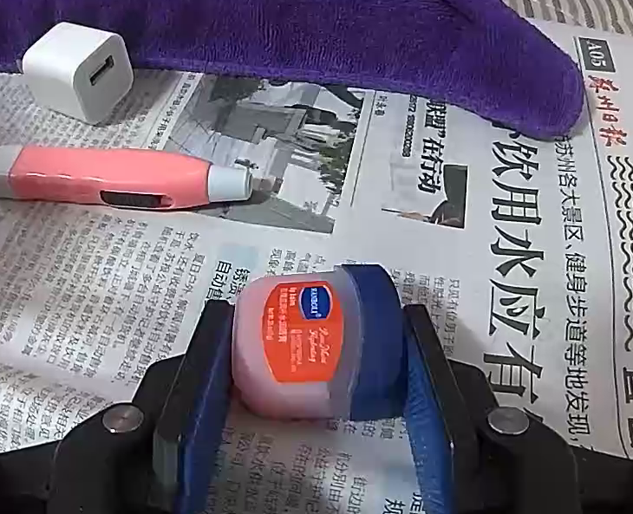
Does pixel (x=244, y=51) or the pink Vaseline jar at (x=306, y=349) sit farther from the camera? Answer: pixel (x=244, y=51)
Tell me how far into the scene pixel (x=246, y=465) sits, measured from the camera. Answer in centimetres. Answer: 10.8 centimetres
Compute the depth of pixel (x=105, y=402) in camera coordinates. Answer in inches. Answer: 4.5 inches
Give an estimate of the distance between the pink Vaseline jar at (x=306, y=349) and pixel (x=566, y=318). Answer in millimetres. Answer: 70 millimetres
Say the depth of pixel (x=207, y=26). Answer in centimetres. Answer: 16.7 centimetres
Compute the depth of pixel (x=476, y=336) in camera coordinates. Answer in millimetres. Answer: 127 millimetres
